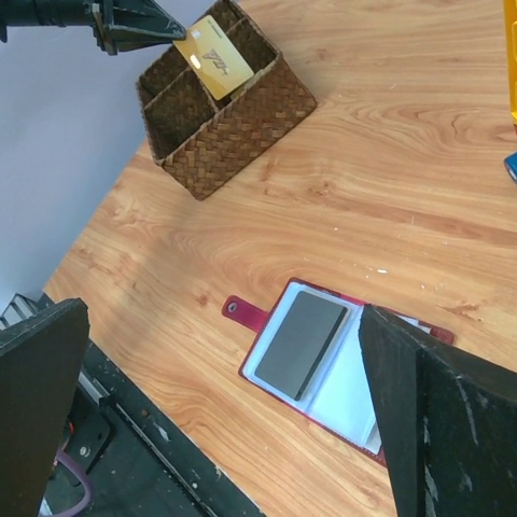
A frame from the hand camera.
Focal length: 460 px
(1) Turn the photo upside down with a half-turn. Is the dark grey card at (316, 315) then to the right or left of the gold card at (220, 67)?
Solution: left
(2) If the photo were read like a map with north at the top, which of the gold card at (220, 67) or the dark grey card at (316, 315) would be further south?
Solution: the dark grey card
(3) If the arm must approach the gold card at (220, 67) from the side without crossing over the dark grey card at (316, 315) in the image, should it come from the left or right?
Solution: left
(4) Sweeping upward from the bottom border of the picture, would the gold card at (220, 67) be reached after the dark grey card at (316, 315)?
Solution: yes
